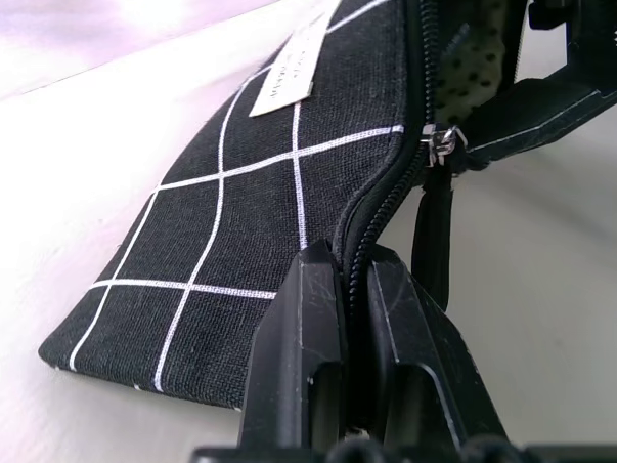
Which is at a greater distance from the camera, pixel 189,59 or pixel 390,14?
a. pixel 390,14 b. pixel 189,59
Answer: b. pixel 189,59
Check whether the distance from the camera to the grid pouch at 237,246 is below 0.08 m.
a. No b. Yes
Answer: a. No
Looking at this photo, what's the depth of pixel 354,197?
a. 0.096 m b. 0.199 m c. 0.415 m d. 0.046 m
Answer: a. 0.096 m
